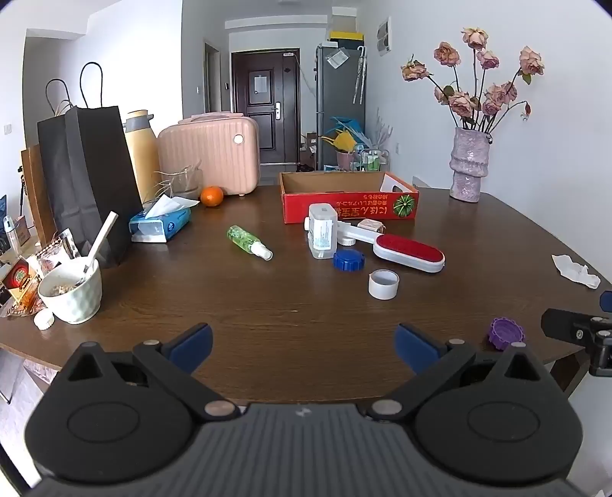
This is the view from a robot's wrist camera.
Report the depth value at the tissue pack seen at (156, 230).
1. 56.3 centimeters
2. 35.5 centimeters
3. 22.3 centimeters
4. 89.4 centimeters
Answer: 1. 56.3 centimeters
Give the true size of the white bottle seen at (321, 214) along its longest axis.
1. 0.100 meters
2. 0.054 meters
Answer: 1. 0.100 meters
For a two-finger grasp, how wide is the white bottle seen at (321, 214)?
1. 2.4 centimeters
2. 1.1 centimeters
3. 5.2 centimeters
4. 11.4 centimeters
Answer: 3. 5.2 centimeters
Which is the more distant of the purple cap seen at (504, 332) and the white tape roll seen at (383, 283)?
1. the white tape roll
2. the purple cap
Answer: 1. the white tape roll
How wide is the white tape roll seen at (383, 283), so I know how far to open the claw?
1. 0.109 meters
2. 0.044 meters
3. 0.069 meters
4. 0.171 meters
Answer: 2. 0.044 meters
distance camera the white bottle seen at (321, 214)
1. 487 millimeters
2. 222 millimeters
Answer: 1. 487 millimeters
